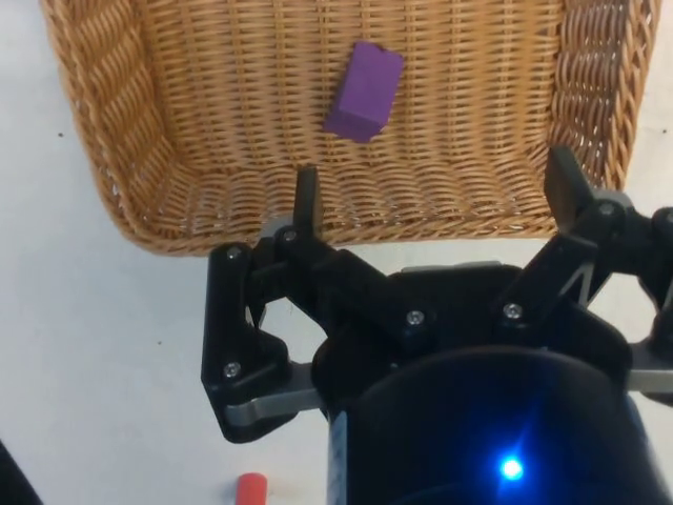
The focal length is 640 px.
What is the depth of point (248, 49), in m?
0.37
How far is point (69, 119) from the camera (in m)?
0.40
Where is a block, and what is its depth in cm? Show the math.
Location: (359, 116)
Endpoints: (350, 138), (384, 50)
Span in the image = sqrt((384 - 350)^2 + (138 - 50)^2) = 94 px
True span ≈ 5.5 cm
Distance from the camera = focal length * true span / span in the image = 640 * 5.5 / 94 = 37.4 cm
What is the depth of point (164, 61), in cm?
37.3
